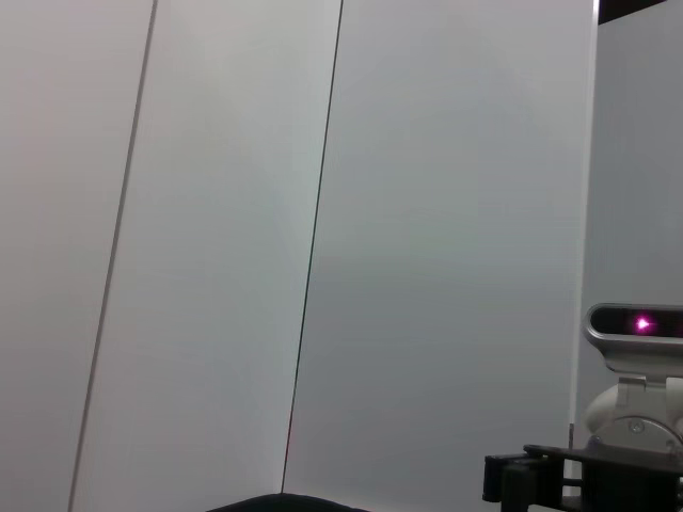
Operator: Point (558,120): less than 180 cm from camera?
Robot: yes
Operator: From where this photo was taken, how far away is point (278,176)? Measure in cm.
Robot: about 88.2 cm
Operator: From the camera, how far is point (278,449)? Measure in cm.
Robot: about 92.7 cm
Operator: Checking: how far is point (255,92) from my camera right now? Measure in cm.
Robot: about 82.6 cm
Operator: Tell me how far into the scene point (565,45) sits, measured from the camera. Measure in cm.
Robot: about 88.7 cm
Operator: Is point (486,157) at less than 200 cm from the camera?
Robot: yes
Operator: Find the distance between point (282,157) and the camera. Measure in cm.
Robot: about 88.7 cm
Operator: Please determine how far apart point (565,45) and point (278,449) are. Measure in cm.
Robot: about 68.5 cm
